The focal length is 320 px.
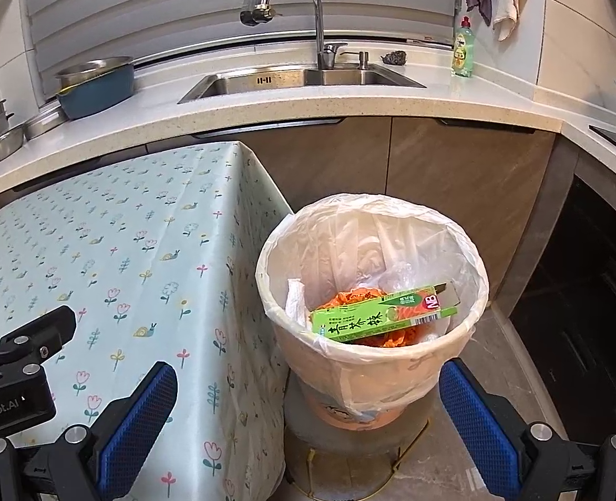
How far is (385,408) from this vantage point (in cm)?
31.4

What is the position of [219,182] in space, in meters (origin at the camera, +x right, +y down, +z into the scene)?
(-0.124, -0.096, 0.442)

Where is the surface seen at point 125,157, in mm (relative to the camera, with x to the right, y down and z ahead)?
(-376, -200, 583)

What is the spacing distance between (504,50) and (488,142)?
0.46m

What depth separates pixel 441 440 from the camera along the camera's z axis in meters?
0.78

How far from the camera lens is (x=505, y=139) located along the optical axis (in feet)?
2.18

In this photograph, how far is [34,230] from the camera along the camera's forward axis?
1.346ft

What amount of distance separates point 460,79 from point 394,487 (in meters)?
1.21

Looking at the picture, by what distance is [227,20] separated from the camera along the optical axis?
2.989ft

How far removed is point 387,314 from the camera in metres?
0.35

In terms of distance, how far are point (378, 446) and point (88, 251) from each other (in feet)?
1.61

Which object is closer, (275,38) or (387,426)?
(387,426)

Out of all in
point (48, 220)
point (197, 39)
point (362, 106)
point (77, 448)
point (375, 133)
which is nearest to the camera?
point (77, 448)

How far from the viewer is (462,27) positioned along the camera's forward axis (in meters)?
0.81

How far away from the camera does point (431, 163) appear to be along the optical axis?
2.285 ft

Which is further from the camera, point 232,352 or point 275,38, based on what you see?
point 275,38

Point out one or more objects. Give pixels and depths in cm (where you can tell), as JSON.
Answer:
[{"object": "white scrap", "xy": [296, 295], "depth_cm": 39.4}, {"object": "bin", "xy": [372, 368], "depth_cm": 26.6}, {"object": "clear liner", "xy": [417, 257]}, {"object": "red label", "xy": [431, 303], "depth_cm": 33.2}]

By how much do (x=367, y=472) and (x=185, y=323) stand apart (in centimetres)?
76.9
